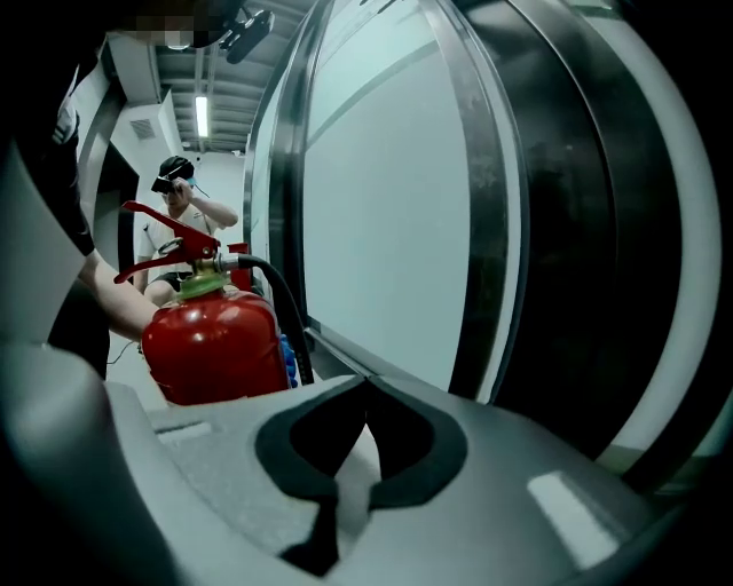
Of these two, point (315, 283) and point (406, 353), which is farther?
point (315, 283)

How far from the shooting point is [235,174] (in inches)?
116.91

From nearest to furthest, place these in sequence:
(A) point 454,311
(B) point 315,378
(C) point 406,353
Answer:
1. (A) point 454,311
2. (C) point 406,353
3. (B) point 315,378

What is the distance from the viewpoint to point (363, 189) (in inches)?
13.10

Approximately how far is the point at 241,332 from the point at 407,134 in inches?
14.47

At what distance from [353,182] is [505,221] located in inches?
13.71

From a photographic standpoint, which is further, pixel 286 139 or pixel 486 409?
pixel 286 139

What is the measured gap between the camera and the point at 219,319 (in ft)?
0.355

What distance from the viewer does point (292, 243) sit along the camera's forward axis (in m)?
0.629

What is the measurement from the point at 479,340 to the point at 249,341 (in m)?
0.183

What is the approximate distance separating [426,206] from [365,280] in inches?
7.42

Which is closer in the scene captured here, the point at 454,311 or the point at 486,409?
the point at 486,409

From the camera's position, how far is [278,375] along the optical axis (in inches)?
5.51

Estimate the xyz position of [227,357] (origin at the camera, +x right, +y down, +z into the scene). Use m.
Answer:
(-0.105, 0.049, 0.105)

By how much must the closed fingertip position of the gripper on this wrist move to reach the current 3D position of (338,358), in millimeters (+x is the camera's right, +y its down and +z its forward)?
(-74, 136, 362)

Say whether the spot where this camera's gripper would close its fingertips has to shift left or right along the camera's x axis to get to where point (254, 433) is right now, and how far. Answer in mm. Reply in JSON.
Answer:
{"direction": "left", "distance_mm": 33}

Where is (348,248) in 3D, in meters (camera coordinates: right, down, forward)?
(-0.043, -0.101, 0.395)

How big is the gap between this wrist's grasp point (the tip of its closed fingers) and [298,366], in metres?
0.093

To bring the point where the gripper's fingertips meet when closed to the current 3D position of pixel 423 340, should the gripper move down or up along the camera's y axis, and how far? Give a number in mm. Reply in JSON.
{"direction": "down", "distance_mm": 28}

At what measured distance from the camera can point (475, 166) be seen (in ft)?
0.329

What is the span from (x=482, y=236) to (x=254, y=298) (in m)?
0.202

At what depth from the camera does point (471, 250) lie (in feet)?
0.384

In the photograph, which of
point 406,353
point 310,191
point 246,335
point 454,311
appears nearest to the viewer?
point 246,335

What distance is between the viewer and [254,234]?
1767mm

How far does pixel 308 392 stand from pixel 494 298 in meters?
0.135

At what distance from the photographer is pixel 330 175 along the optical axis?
0.418 meters

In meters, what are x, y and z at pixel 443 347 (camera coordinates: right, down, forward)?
(0.119, 0.086, 0.249)
